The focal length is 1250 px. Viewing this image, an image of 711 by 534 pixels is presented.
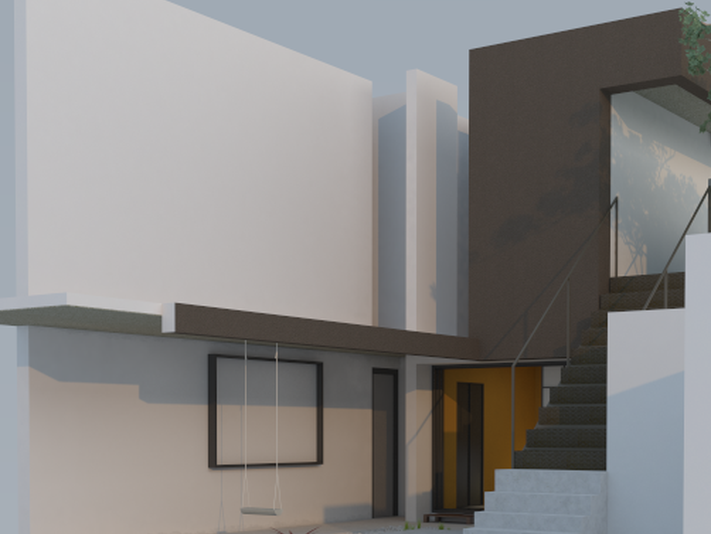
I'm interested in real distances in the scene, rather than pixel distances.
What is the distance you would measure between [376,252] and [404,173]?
1147mm

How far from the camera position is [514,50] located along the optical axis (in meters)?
15.3

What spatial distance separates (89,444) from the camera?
12743 millimetres

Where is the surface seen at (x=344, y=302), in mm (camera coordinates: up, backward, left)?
(-459, -16321, 136)

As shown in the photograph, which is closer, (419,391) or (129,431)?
(129,431)

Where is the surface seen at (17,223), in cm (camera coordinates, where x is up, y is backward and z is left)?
(40, -1252, 326)

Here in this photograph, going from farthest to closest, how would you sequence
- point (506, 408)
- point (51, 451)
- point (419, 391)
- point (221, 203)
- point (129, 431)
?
point (506, 408)
point (419, 391)
point (221, 203)
point (129, 431)
point (51, 451)

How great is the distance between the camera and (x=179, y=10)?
47.1 ft

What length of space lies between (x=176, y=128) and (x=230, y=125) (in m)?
0.88

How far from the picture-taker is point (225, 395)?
47.2ft

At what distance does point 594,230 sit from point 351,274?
351 centimetres

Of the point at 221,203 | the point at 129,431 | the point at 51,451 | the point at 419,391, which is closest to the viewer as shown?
the point at 51,451

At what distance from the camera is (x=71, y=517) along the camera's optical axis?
12454mm

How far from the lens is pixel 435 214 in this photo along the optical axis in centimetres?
1669

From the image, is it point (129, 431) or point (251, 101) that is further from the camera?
point (251, 101)

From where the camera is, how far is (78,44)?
1317 centimetres

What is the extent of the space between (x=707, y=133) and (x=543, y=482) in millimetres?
7235

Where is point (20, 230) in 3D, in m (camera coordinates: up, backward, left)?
(0.33, -12.48, 3.22)

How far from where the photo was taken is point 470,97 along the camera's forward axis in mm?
15641

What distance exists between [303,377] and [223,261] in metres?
1.90

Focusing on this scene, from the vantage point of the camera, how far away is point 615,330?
11787 millimetres

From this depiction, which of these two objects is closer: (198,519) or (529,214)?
(198,519)

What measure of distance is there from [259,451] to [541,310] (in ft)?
12.2
